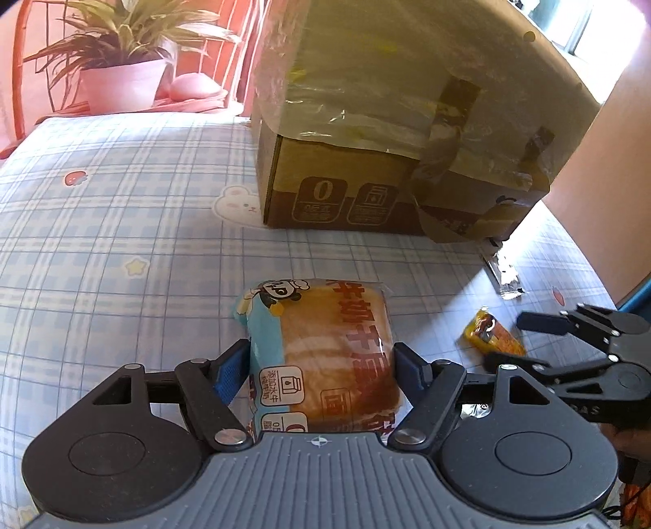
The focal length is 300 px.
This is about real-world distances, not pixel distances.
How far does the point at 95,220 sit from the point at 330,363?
214mm

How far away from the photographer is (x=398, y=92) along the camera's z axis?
155mm

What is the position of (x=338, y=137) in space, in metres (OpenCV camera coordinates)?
(0.012, -0.084, 0.173)

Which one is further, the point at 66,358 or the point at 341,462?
the point at 66,358

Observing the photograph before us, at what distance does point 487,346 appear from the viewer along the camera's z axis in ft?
0.68

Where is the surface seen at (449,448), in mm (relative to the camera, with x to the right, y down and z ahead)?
(28, 37, 53)

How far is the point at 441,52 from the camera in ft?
0.44

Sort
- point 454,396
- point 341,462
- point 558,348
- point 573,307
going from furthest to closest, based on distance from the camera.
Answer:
point 573,307, point 558,348, point 454,396, point 341,462

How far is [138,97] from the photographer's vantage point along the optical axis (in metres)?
0.35

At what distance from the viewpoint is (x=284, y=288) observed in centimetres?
13.5

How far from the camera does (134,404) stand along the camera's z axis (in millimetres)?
65

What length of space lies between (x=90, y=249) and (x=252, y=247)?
12.6 cm

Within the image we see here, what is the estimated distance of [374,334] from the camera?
13.0 cm

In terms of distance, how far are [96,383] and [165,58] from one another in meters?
0.45

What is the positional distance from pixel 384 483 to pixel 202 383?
6.0cm

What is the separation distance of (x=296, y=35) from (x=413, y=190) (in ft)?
0.46

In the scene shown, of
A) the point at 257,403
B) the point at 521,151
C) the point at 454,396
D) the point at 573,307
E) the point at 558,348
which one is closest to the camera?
the point at 454,396

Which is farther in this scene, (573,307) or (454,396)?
(573,307)

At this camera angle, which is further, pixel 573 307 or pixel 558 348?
pixel 573 307

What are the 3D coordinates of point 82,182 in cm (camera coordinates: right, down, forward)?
(-22.3, -8.6, 21.2)

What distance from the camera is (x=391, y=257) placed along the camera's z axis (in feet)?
0.83

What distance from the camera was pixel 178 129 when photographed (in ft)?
0.99

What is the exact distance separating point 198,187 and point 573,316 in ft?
1.19
